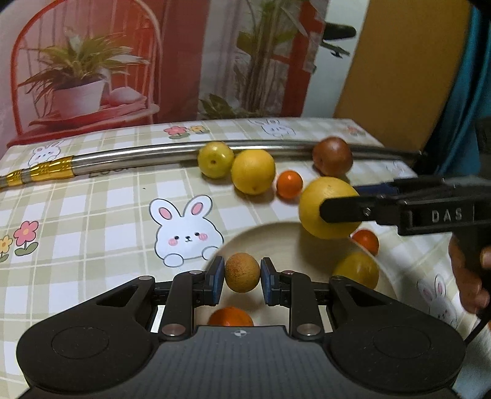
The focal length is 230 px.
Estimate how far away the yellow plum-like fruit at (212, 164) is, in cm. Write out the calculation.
Actual size ~ 4.8 cm
Endpoints: (208, 178), (220, 142)
Apparent size = sqrt((220 - 208)**2 + (178 - 142)**2) = 38 px
Depth = focal length * actual size / apparent size = 230 * 4.8 / 38 = 29.1 cm
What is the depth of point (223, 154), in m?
0.278
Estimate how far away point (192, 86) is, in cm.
55.3
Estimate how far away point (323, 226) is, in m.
0.177
